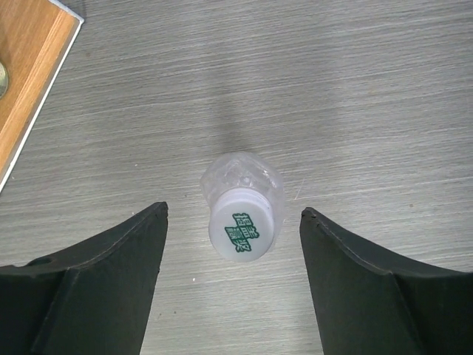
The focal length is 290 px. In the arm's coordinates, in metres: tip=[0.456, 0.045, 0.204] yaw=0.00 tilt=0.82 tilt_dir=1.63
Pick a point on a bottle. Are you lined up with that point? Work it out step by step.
Bottle: pixel (242, 188)
Going straight down, the gripper lands at: (232, 212)
Offset right in the image ~ 0.005 m
Offset up in the image ~ 0.014 m
Image right, in the arm's axes = (cos(yaw), sin(yaw)) = (cos(0.00), sin(0.00)) = (1.000, 0.000)
Image up, in the arm's axes = (-sin(yaw), cos(yaw)) = (0.000, 1.000)
Move = offset right * image right + offset up * image up = 0.005 * (1.000, 0.000) + 0.014 * (0.000, 1.000) = (0.005, 0.014) m
New position = tip + move = (0.456, 0.045) + (0.005, 0.014) = (0.461, 0.059) m
Length of the move = sqrt(0.005**2 + 0.014**2) = 0.015 m
Lined up (within 0.02 m)? 0.015 < 0.02, so yes
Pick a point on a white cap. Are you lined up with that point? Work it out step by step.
White cap: pixel (242, 220)
Going straight down, the gripper lands at: (232, 212)
Offset right in the image ~ 0.006 m
Offset up in the image ~ 0.002 m
Image right, in the arm's axes = (cos(yaw), sin(yaw)) = (cos(0.00), sin(0.00)) = (1.000, 0.000)
Image up, in the arm's axes = (-sin(yaw), cos(yaw)) = (0.000, 1.000)
Move = offset right * image right + offset up * image up = 0.006 * (1.000, 0.000) + 0.002 * (0.000, 1.000) = (0.006, 0.002) m
New position = tip + move = (0.456, 0.045) + (0.006, 0.002) = (0.462, 0.047) m
Length of the move = sqrt(0.006**2 + 0.002**2) = 0.006 m
Lined up (within 0.02 m)? 0.006 < 0.02, so yes
